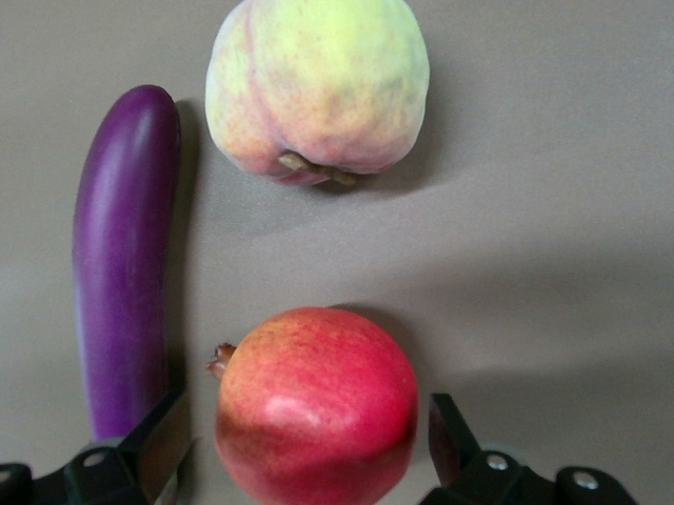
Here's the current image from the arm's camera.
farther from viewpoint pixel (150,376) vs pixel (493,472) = pixel (150,376)
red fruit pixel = (316,405)
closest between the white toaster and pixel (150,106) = not found
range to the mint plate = not in this picture
